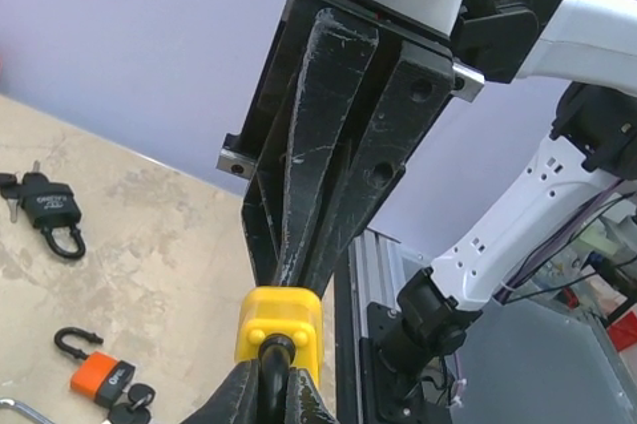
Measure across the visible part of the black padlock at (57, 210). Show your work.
True span ≈ 5.5 cm
Opposite edges: (35, 228), (74, 198)
Span in the image = sqrt((74 - 35)^2 + (228 - 198)^2) = 49 px
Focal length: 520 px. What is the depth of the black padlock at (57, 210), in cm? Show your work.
Depth = focal length * true span / span in the image = 520 * 5.5 / 49 = 58.4 cm
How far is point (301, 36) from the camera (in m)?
0.184
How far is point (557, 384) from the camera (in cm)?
83.4
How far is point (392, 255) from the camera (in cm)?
88.0
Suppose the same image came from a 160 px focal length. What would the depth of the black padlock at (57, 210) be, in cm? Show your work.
Depth = focal length * true span / span in the image = 160 * 5.5 / 49 = 18.0 cm
